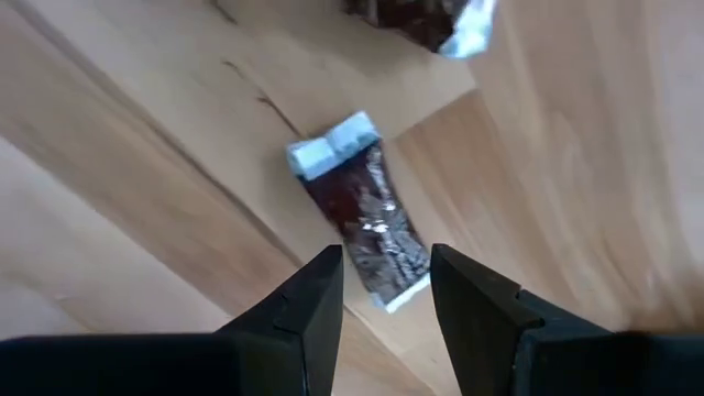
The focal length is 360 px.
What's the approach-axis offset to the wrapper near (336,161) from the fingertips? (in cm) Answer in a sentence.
The wrapper near (336,161) lies ahead of the gripper tips, along the gripper axis, by 1.8 cm.
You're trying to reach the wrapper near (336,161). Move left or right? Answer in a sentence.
Relative to the end effector, the wrapper near (336,161) falls on the left.
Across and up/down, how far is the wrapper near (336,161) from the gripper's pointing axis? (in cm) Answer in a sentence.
The alignment correction needed for the wrapper near (336,161) in the gripper's own frame is 1.8 cm to the left and 2.6 cm up.
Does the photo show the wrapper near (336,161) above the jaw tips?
Yes.
